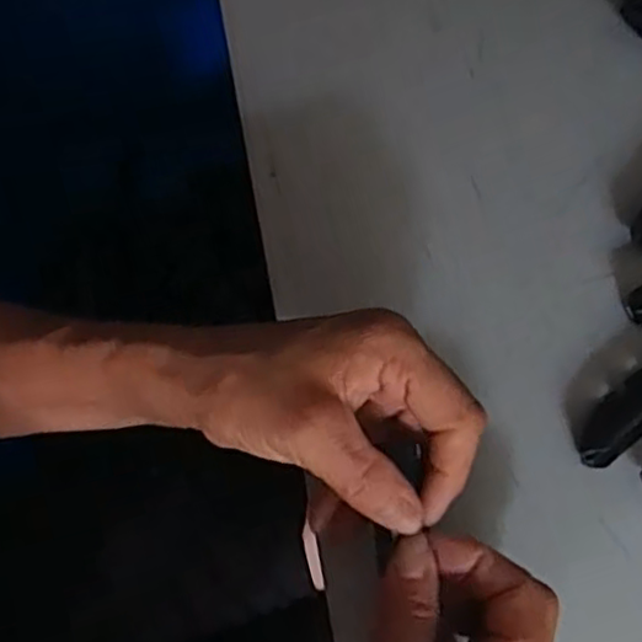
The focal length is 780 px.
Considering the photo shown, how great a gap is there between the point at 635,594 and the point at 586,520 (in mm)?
37

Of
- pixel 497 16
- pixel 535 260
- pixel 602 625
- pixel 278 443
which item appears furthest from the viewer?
pixel 497 16

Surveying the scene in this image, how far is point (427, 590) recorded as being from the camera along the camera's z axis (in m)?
0.277

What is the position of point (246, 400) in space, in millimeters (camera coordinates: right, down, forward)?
(-25, 28, 277)

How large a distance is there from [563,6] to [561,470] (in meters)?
0.289

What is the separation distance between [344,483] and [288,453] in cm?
2.3

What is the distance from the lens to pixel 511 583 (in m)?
0.277

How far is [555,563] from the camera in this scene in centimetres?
34.4

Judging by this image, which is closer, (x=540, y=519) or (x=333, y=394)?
(x=333, y=394)

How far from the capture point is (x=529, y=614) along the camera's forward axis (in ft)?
0.878

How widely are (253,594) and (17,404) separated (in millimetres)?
191

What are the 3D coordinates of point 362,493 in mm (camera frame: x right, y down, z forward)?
(15, 61, 274)

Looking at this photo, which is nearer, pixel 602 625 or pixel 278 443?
pixel 278 443

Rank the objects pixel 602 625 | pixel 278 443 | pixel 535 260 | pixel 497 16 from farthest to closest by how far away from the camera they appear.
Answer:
pixel 497 16, pixel 535 260, pixel 602 625, pixel 278 443

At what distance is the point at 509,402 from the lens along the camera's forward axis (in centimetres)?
36.9

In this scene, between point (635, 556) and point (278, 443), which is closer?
point (278, 443)

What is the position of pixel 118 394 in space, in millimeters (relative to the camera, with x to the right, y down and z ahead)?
(-77, 28, 311)

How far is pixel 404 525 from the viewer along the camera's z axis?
28.1 cm

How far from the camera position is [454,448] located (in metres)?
0.279

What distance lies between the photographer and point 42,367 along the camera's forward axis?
32.1 centimetres

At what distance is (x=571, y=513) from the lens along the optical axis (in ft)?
1.152

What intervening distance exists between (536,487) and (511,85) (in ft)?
0.779

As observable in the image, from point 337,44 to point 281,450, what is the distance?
29.5cm
